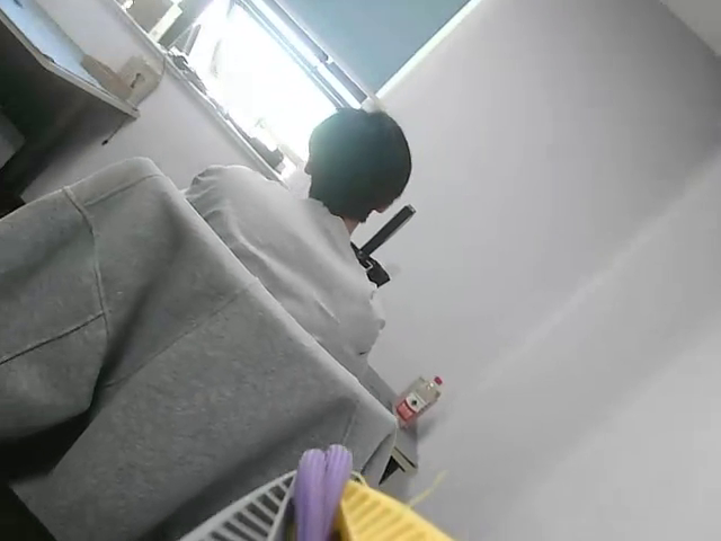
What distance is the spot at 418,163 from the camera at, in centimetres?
156.1 centimetres.
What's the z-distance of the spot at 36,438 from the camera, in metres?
0.453 metres.
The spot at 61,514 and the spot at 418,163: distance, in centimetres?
132.0 centimetres.
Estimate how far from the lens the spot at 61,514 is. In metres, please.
0.439 metres.
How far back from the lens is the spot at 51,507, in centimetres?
43.8 centimetres.
